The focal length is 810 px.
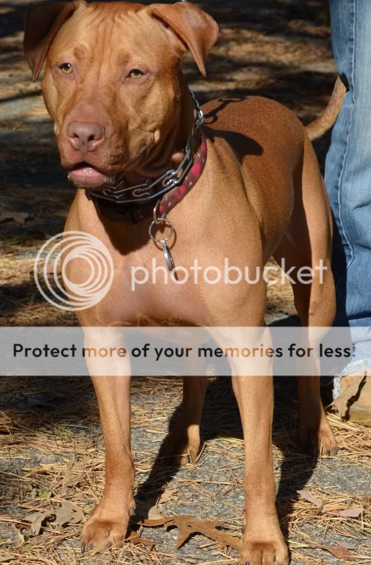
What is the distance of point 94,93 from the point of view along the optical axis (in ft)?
8.02

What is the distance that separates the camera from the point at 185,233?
2768mm

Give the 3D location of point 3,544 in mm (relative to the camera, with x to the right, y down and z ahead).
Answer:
(-638, 919, 2846)

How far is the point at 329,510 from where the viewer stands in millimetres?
3125

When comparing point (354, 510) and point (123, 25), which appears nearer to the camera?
point (123, 25)

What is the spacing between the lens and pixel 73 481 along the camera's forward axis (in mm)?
3255

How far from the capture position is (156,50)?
8.53 ft

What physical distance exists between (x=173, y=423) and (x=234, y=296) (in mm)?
1225

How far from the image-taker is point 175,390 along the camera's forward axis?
4069mm

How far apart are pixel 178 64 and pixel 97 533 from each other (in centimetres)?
165

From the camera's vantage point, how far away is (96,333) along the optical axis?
2960mm

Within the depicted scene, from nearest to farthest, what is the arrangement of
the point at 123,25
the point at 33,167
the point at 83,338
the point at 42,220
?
the point at 123,25 → the point at 83,338 → the point at 42,220 → the point at 33,167

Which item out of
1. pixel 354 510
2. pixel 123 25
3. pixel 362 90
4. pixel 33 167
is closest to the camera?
pixel 123 25

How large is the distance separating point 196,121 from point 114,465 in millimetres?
1279

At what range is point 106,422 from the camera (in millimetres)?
2982

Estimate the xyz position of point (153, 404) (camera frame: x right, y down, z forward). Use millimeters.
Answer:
(-158, 593, 3949)

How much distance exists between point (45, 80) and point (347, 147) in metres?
1.71

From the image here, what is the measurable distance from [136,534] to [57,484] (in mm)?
439

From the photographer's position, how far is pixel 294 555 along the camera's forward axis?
2.86 metres

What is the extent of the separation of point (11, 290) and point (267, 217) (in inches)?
91.1

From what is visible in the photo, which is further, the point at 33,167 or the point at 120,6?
the point at 33,167

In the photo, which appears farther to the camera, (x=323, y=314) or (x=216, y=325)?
(x=323, y=314)

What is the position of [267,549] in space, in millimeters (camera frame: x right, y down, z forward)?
(282, 917, 2785)
